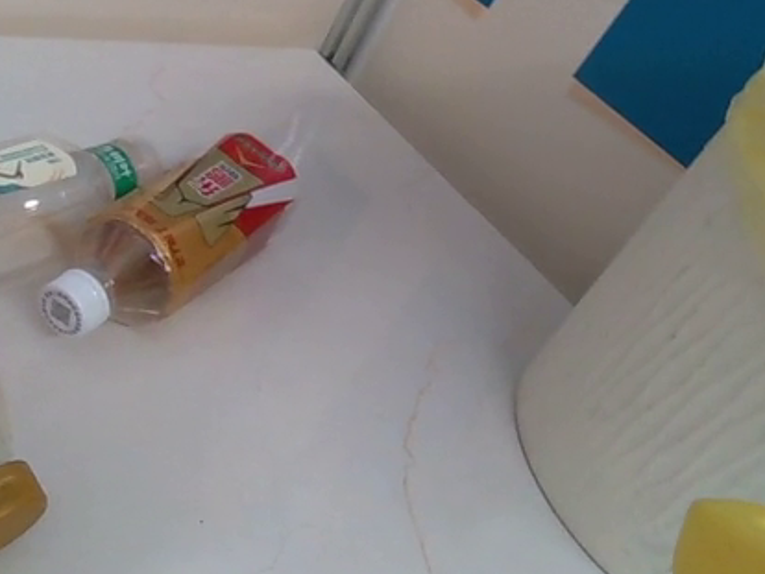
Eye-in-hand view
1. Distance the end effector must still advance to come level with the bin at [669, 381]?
21.9cm
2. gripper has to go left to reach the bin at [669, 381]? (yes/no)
no
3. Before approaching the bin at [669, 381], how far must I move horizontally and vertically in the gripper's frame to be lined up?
right 17.3cm and down 12.5cm
